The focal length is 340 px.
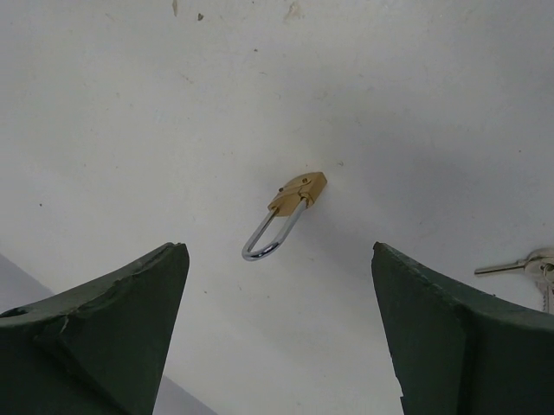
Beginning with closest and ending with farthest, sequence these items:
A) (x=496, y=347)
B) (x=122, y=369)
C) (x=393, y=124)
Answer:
(x=496, y=347) → (x=122, y=369) → (x=393, y=124)

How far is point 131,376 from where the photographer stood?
3.85 inches

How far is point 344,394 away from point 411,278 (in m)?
0.277

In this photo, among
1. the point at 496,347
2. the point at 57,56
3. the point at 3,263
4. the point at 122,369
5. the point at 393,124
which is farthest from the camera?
the point at 3,263

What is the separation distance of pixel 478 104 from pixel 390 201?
66 millimetres

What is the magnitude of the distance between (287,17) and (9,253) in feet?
1.698

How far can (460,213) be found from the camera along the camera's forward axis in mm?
184

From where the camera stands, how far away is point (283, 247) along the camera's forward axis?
25.1 centimetres

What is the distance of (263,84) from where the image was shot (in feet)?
0.614

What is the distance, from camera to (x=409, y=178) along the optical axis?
184 mm

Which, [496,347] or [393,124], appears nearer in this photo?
[496,347]

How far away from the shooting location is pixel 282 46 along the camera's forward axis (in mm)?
172

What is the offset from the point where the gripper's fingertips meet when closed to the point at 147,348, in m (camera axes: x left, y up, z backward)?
(0.042, -0.027, 0.040)

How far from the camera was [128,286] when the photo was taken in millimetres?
96

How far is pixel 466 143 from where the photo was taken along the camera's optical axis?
0.535 ft

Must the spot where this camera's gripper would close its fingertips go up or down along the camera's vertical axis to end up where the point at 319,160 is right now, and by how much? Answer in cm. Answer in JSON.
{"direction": "up", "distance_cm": 4.8}

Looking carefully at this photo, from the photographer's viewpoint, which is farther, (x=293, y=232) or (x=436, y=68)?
(x=293, y=232)

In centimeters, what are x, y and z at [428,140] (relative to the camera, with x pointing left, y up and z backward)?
(-7.6, 3.5, -16.9)

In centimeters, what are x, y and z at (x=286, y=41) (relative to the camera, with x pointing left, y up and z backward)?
(-0.5, 8.5, -17.0)

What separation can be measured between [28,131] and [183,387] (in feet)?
1.289

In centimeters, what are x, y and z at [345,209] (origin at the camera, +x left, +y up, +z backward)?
(-4.2, 0.1, -21.1)

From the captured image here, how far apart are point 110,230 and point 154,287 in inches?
9.89

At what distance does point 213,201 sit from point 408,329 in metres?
0.177

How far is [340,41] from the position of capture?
0.160 m

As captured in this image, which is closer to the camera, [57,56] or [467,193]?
[467,193]

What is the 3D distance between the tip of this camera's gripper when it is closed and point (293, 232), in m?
0.090

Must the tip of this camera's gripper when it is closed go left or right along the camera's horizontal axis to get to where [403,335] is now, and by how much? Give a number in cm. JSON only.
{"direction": "right", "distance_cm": 4.1}
